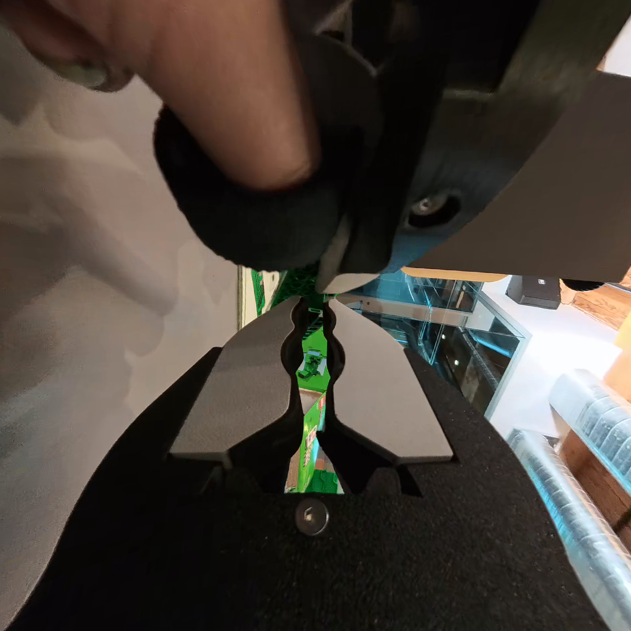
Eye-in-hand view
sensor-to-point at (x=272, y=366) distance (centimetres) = 8.6
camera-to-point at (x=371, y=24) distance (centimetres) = 6.7
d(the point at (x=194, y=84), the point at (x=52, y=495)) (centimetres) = 14.1
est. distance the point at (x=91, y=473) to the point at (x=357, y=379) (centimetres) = 12.1
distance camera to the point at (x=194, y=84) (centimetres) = 3.5
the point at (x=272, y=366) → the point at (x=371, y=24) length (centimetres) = 8.9
